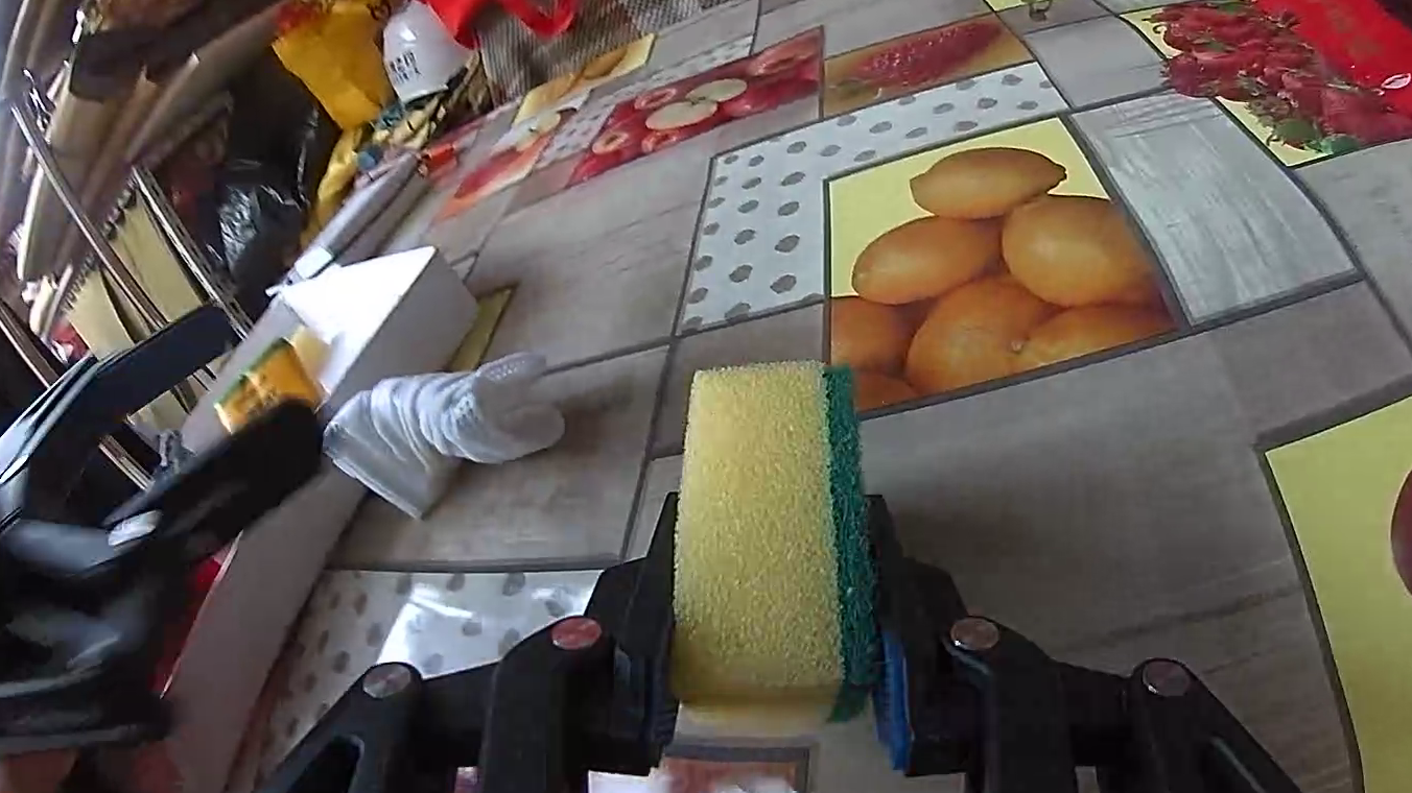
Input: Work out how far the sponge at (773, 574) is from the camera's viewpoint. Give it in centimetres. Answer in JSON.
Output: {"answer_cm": 8.8}
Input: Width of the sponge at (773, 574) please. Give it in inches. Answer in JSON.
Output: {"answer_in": 1.1}
